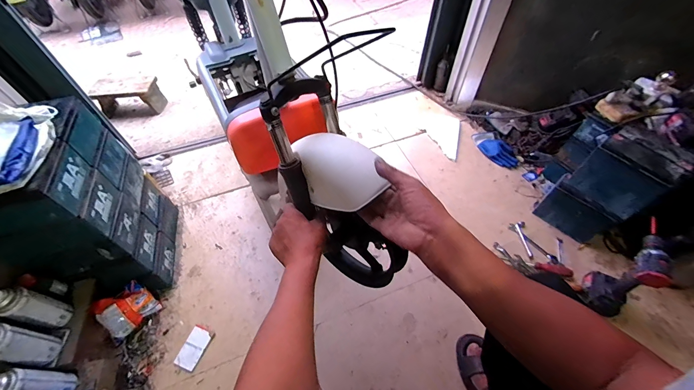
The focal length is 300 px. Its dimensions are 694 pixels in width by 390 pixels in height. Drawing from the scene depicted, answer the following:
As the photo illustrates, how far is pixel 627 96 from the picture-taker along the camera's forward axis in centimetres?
99.5

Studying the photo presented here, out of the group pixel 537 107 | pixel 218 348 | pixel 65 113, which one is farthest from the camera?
pixel 537 107

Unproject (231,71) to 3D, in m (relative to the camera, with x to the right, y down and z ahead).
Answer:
(-0.367, -0.395, 0.954)

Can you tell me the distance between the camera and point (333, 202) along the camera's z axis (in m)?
0.499

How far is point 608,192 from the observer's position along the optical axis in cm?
89.8

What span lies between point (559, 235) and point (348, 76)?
4.261ft

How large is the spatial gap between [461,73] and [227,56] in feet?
3.263

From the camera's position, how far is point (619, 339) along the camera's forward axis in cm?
32.8

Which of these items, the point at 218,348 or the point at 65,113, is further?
the point at 218,348

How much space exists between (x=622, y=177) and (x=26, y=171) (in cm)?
140.4

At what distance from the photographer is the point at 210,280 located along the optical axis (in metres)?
0.942

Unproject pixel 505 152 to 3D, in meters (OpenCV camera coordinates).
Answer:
(0.666, -0.178, 1.263)

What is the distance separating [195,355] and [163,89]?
1.567m

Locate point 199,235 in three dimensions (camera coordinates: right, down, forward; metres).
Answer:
(-0.515, 0.142, 1.045)

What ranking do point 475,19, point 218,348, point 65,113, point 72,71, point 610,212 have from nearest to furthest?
point 65,113 → point 218,348 → point 610,212 → point 475,19 → point 72,71

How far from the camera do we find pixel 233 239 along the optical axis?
40.98 inches

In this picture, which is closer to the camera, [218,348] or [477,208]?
[218,348]

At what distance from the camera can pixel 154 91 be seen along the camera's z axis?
1.575 metres

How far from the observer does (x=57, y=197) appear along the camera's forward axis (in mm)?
592

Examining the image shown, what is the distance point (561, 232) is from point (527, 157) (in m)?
0.341

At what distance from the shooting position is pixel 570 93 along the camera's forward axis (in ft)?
4.063

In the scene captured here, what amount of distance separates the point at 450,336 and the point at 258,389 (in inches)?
27.35

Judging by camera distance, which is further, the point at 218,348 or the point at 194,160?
the point at 194,160
